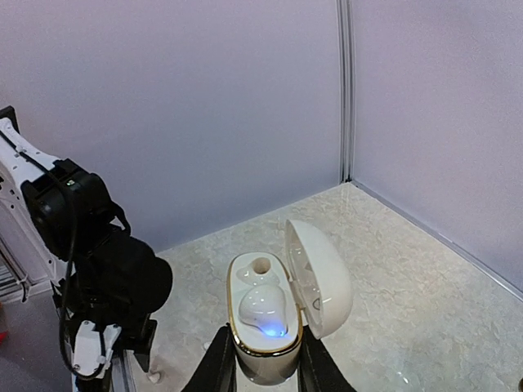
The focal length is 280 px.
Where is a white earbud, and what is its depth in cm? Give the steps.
Location: (262, 306)
Endpoints: (238, 313), (285, 309)
Apparent size = √((285 - 238)² + (313 - 309)²) = 47 px
Physical size ≈ 1.4 cm
Depth = focal length · physical size / apparent size = 280 · 1.4 / 47 = 8.3 cm
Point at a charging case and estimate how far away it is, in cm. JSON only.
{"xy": [316, 287], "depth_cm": 7.8}
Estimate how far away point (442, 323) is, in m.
0.391
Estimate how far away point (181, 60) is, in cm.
53.4
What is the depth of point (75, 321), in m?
0.264
